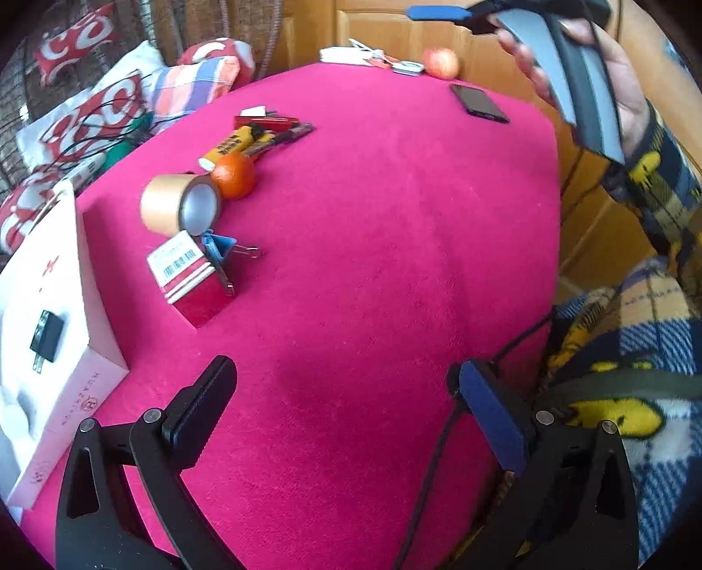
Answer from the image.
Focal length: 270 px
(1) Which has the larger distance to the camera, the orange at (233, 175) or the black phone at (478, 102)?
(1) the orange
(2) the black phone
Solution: (2)
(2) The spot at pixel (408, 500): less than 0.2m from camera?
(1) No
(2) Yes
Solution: (2)
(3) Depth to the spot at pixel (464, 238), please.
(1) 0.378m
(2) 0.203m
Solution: (2)
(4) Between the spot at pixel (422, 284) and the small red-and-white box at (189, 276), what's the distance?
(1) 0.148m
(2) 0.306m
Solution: (1)
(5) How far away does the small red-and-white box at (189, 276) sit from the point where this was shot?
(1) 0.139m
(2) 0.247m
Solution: (1)
